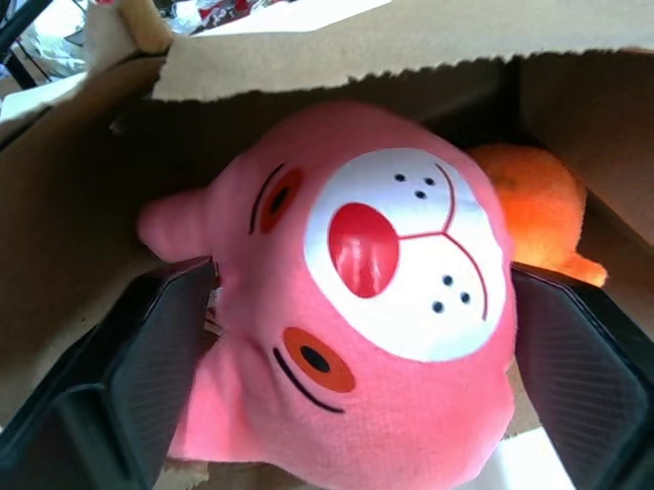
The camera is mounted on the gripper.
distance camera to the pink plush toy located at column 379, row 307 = 7.2cm
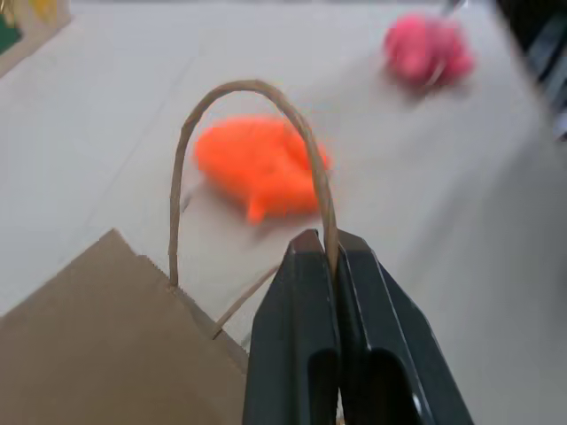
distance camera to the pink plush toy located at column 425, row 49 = 36.4cm
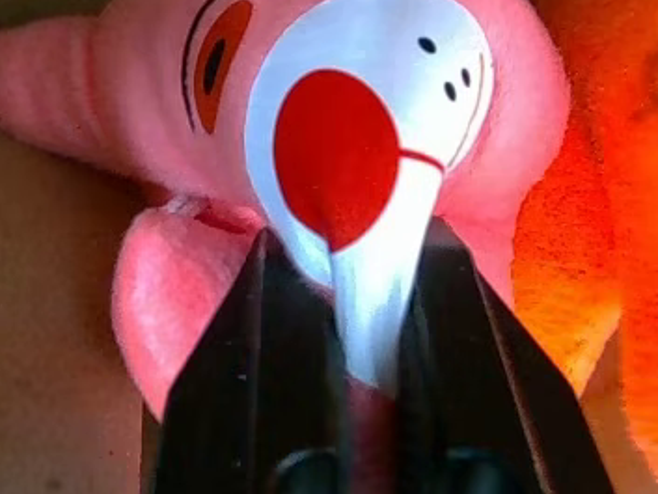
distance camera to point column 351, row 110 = 7.4cm
